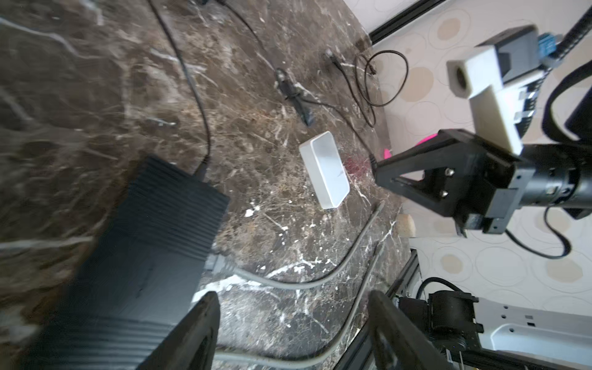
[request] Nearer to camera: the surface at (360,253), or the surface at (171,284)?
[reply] I'd say the surface at (171,284).
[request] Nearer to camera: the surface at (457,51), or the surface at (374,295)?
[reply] I'd say the surface at (374,295).
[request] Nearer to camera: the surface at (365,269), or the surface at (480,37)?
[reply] I'd say the surface at (365,269).
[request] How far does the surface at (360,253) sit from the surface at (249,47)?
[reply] Around 36.6 centimetres.
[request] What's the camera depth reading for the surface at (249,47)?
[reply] 26.1 centimetres, roughly.
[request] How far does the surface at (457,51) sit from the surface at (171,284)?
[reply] About 87.4 centimetres, straight-line.
